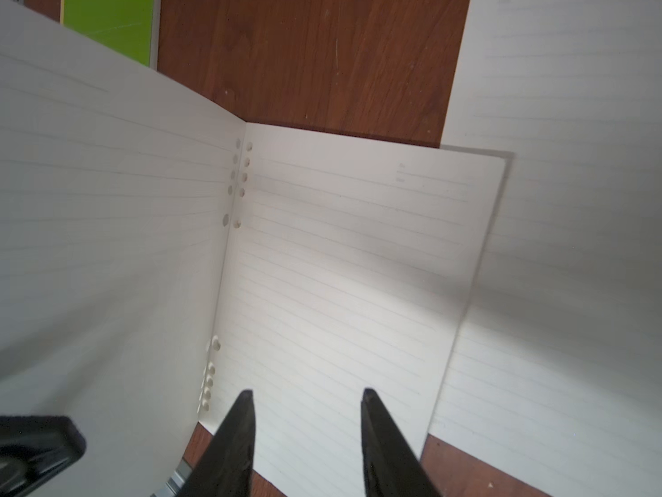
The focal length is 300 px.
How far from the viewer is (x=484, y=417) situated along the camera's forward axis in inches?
5.70

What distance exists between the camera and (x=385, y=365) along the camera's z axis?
163mm

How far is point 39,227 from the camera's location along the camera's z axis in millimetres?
99

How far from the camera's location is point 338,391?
6.89 inches

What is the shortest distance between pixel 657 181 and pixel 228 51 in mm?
229

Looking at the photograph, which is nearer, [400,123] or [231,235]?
[400,123]

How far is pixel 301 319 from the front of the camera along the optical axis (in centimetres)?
18.2

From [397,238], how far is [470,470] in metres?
0.109

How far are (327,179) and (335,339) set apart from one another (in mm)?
85

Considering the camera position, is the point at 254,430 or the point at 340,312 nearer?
the point at 254,430

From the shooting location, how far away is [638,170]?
0.118 metres

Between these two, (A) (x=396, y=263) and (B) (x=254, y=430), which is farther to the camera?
(A) (x=396, y=263)

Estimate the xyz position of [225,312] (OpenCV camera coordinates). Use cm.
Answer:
(-7.4, 4.1, 20.8)

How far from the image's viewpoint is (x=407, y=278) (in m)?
0.155

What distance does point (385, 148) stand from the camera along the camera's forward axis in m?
0.156

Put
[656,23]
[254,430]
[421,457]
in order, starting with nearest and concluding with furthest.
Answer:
[254,430] < [656,23] < [421,457]

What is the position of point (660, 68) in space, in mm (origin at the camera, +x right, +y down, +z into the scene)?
(119, -61, 113)

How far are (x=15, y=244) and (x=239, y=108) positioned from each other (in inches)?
5.48

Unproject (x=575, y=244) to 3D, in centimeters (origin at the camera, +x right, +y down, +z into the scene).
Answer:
(9.8, -0.2, 12.7)

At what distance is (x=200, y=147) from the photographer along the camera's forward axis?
157mm

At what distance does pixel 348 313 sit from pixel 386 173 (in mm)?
74

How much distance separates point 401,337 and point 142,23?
0.290m

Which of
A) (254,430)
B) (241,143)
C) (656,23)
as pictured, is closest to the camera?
(254,430)
